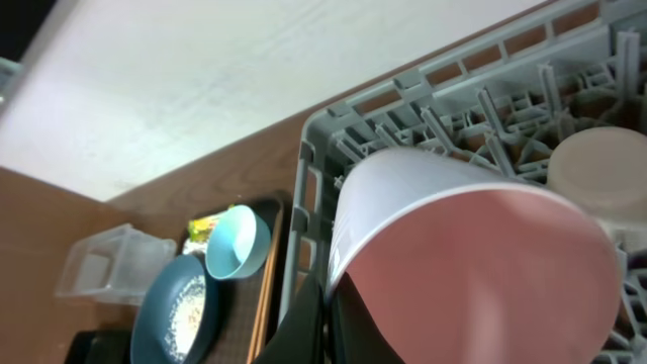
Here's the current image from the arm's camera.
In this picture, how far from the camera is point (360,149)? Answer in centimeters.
approximately 47.3 cm
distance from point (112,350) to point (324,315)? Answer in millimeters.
approximately 831 mm
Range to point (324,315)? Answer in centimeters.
approximately 7.4 cm
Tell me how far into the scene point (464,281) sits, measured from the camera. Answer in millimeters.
approximately 129 mm
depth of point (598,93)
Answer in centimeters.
approximately 31.0 cm
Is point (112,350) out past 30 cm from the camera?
yes
